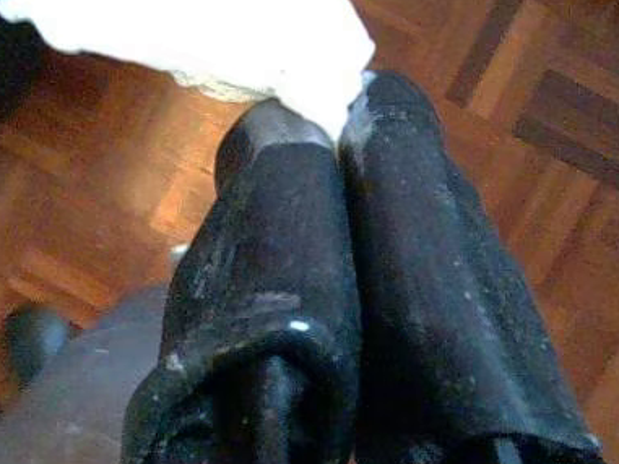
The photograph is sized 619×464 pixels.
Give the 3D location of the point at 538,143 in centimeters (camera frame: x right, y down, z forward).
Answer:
(23.0, -8.8, 65.1)

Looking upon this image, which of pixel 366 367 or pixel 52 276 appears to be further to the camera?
pixel 52 276

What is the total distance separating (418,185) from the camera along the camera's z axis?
65 mm

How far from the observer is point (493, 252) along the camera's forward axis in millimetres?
62

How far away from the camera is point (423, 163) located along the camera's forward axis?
68 mm

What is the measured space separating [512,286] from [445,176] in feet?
0.05

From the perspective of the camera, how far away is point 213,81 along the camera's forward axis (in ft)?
0.28

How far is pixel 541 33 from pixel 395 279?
2.125ft

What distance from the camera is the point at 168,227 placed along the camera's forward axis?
0.66 metres

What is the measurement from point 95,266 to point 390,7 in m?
0.40

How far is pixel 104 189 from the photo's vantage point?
66.2 cm

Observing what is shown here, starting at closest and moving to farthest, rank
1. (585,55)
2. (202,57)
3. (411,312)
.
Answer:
(411,312) < (202,57) < (585,55)

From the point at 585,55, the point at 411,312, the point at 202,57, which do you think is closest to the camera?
the point at 411,312

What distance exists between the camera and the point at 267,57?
0.08 m

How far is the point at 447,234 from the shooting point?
0.197 feet

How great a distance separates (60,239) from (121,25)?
631 mm

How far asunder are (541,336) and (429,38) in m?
0.62

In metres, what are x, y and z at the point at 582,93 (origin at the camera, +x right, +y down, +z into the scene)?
(0.272, -0.138, 0.642)

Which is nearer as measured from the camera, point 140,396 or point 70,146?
point 140,396

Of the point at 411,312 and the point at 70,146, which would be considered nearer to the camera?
the point at 411,312

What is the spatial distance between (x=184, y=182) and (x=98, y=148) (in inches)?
3.69

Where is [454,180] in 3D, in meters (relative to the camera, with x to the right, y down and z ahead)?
(0.015, -0.005, 0.069)

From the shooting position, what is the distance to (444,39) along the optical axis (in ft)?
2.09
